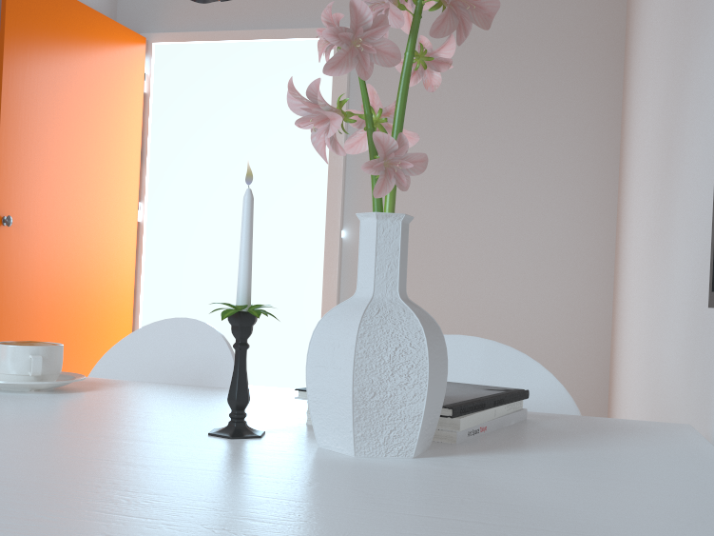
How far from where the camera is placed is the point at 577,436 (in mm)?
1006

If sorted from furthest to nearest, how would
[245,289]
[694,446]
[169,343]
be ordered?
[169,343]
[694,446]
[245,289]

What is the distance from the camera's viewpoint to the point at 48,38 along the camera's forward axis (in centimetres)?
317

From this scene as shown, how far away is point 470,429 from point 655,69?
59.7 inches

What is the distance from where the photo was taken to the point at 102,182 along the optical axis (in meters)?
3.51

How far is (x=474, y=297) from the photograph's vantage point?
3.46 metres

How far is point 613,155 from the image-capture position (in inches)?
132

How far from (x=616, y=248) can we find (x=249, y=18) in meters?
1.85

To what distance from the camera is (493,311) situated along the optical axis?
11.3 feet

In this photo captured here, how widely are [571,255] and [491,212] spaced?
0.37m

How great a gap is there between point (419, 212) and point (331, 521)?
299 cm

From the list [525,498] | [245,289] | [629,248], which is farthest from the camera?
[629,248]

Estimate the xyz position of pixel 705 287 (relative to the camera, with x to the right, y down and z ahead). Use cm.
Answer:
(52, 3, 126)

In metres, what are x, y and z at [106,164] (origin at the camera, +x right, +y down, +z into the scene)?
(-1.05, -0.43, 3.53)

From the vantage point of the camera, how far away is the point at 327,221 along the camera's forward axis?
3588 mm

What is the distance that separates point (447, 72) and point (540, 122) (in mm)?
439

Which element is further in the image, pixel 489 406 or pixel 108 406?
pixel 108 406

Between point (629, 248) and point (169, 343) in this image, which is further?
point (629, 248)

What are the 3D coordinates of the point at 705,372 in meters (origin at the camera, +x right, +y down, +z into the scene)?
(0.51, 0.15, 1.22)

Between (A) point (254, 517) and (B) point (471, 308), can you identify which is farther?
(B) point (471, 308)

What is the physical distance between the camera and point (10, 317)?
3.01 m

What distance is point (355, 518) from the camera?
59 centimetres

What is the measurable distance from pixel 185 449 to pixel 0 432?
20 centimetres
